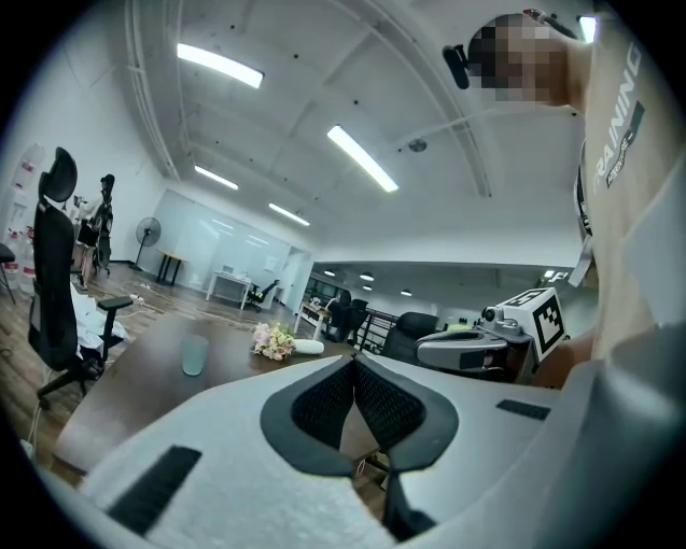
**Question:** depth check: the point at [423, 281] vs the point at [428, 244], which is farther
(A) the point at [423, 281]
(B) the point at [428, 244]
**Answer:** A

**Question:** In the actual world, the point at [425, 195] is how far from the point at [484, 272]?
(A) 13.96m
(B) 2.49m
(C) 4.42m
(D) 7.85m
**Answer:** B

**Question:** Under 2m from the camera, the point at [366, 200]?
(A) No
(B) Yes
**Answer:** A

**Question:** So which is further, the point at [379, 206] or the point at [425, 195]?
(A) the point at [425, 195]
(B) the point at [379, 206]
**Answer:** B

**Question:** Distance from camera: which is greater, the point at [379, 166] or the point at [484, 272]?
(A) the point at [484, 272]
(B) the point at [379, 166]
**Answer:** A

